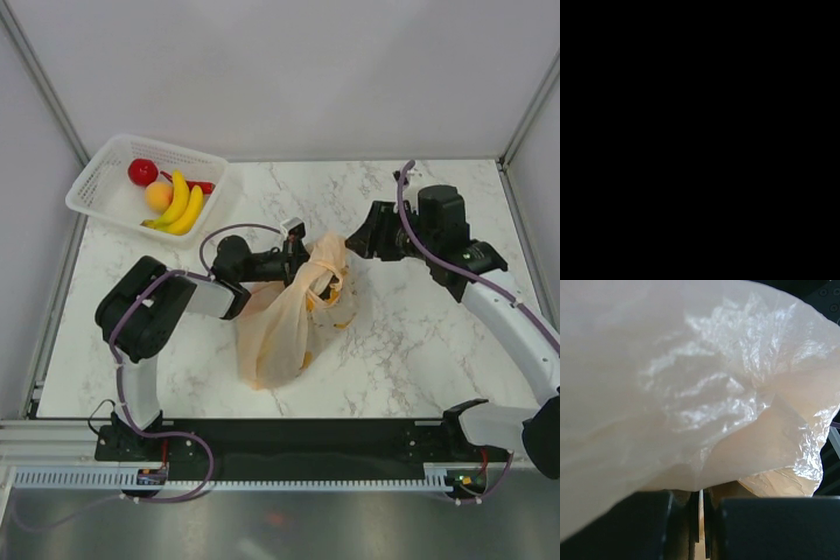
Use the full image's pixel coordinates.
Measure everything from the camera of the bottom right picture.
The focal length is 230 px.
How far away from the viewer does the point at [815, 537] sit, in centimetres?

It's roughly 3.3 centimetres from the lens.

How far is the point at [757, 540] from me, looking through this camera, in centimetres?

Approximately 3.3 centimetres.

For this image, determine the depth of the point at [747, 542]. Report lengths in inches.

About 1.3 inches.

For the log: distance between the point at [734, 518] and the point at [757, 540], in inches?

My estimate is 0.2 inches.

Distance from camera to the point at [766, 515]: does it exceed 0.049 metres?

No

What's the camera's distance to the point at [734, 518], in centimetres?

Approximately 3.5 centimetres.

